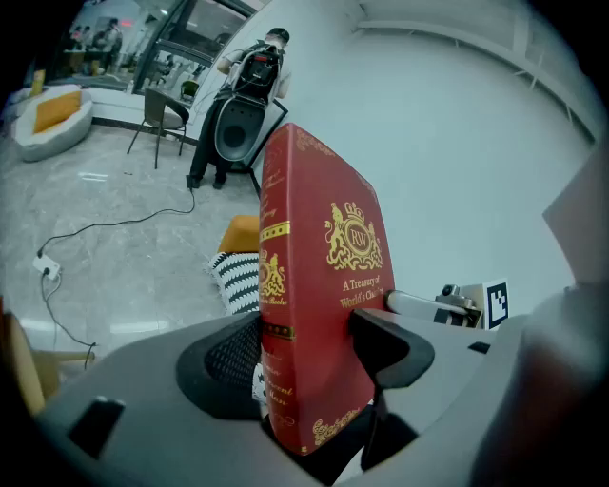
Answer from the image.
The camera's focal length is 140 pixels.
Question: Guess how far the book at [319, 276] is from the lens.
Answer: The book at [319, 276] sits about 8.0 cm away.

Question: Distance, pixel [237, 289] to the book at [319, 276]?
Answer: roughly 56.2 cm

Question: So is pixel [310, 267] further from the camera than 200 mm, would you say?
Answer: no

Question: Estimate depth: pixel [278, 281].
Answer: I'd estimate 7.1 cm.

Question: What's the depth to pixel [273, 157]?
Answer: The depth is 8.8 cm.

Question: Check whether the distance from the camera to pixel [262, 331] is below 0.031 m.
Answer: no

